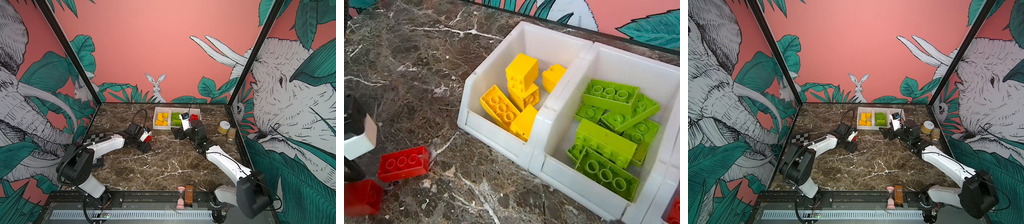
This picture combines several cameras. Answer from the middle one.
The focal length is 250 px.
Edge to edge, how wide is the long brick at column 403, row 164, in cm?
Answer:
Looks like 3.8 cm.
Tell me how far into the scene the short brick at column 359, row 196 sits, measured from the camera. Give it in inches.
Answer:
Looks like 12.1 in.
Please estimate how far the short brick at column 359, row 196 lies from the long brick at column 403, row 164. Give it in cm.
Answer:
Roughly 6.0 cm in a straight line.
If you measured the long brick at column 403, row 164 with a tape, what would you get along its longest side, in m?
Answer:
Somewhere around 0.072 m.
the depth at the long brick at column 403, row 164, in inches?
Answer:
Depth: 13.2 in.
